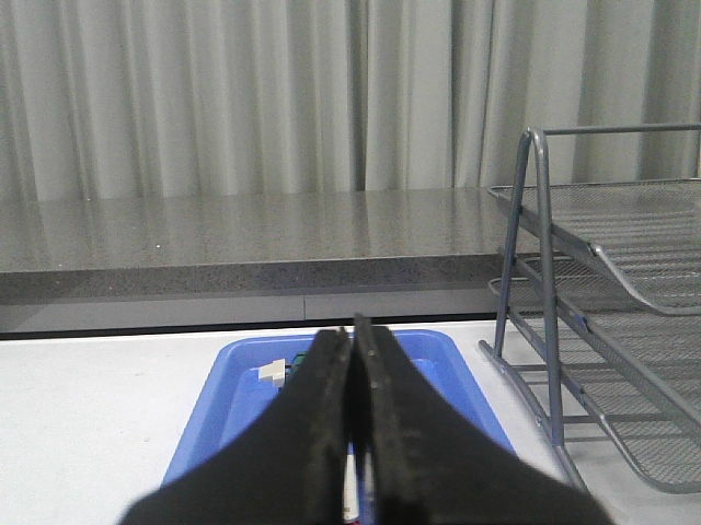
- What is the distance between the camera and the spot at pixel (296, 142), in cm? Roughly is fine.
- 122 cm
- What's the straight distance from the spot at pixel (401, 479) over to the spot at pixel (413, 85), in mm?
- 1213 mm
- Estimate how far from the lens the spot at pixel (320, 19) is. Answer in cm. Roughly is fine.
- 118 cm
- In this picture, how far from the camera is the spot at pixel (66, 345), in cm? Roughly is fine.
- 70 cm
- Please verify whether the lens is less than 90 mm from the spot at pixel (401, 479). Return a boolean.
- true
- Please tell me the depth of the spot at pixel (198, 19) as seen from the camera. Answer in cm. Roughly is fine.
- 118 cm
